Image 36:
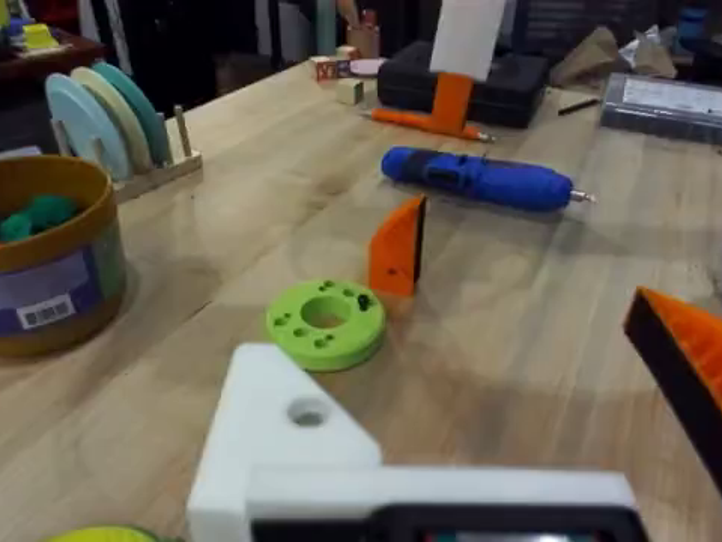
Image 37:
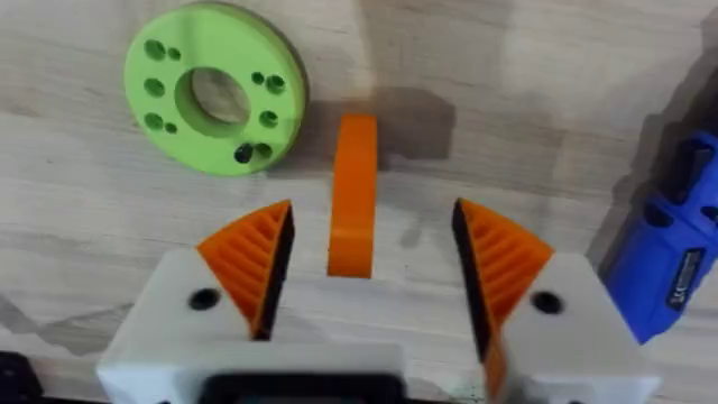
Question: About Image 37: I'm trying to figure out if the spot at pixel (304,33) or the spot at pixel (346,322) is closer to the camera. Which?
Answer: spot at pixel (304,33)

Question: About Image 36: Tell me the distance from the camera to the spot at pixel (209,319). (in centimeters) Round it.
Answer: 44

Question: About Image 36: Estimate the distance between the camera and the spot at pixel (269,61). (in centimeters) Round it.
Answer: 260

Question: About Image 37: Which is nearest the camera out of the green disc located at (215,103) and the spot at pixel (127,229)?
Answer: green disc located at (215,103)

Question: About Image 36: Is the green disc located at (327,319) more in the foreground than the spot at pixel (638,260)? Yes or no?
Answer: yes

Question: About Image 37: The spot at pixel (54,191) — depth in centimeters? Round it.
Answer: 27

